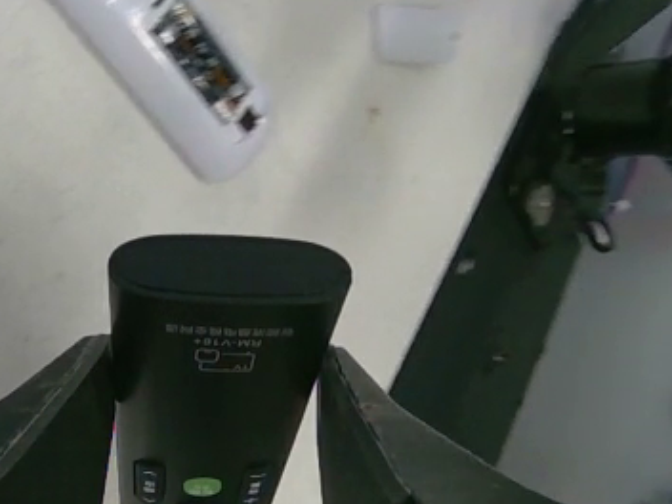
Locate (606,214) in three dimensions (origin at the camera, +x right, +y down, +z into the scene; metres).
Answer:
(0.199, -0.027, 0.587)

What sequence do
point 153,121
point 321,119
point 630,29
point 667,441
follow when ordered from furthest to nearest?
point 667,441 > point 321,119 > point 153,121 > point 630,29

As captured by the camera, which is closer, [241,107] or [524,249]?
[241,107]

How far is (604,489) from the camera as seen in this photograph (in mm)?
649

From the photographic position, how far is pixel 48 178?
242 millimetres

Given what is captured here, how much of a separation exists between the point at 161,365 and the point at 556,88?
443 mm

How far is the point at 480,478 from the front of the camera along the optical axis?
8.5cm

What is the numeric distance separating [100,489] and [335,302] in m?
0.053

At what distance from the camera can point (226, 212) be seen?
0.999 feet

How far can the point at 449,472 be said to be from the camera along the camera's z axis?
0.283ft

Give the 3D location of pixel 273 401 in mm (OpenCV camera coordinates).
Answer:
(-11, 27, 134)

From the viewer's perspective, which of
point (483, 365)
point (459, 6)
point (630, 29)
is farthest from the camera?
point (483, 365)

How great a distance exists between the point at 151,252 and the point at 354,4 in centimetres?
26.9

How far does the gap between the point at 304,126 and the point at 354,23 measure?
0.061 metres

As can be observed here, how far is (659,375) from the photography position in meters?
0.737

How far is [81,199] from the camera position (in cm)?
25.2

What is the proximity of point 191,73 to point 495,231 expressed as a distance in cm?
26.6

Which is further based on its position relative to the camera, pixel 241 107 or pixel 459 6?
pixel 459 6

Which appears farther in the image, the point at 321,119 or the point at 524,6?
the point at 524,6

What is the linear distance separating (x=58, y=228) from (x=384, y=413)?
6.85 inches

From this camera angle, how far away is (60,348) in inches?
9.76

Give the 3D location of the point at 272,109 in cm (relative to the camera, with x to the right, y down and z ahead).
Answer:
(-2.8, -6.1, 32.2)

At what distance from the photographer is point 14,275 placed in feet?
0.767
